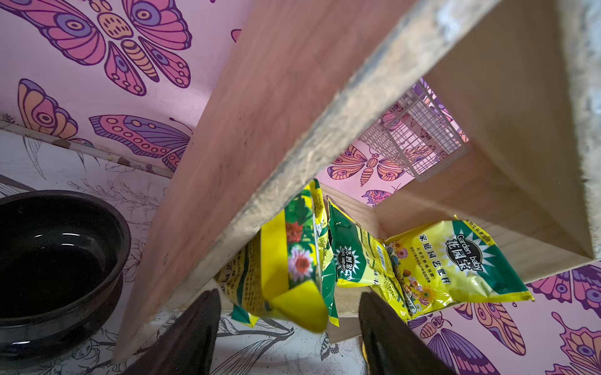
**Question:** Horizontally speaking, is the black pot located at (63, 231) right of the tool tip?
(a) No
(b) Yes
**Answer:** a

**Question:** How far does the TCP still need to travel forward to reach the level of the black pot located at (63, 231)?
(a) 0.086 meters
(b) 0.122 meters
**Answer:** a

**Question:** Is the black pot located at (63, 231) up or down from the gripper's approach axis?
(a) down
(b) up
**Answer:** a

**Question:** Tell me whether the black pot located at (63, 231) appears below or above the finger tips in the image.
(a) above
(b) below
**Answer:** a

